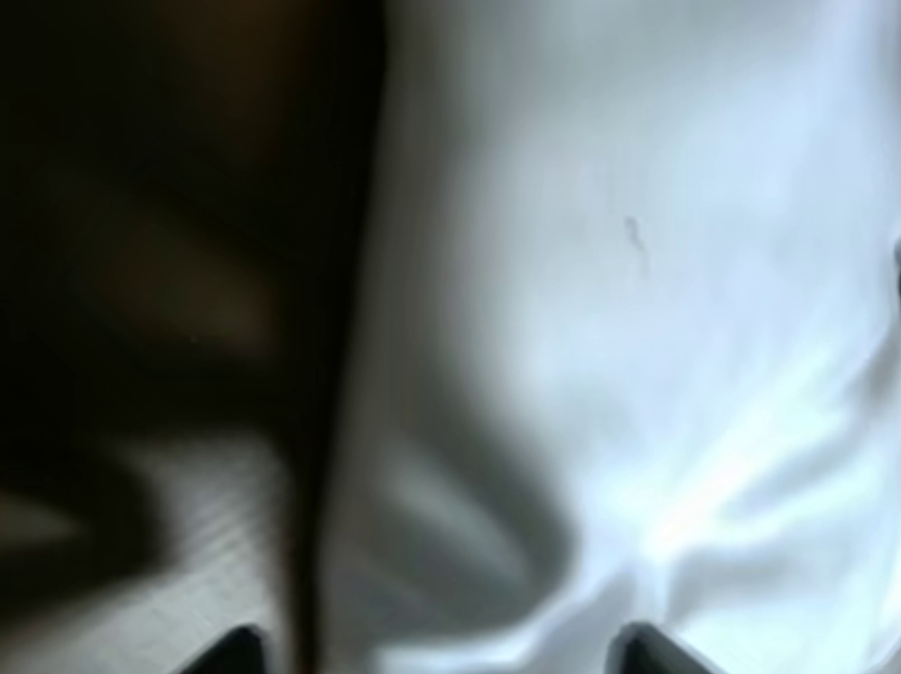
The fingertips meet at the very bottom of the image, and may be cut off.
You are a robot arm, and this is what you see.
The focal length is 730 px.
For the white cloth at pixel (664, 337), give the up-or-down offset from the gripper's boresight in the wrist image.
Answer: Target offset 2.0 centimeters up.
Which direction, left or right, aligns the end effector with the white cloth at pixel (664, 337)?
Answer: For the white cloth at pixel (664, 337), it's right.
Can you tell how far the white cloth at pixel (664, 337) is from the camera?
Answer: 14.5 centimeters from the camera.
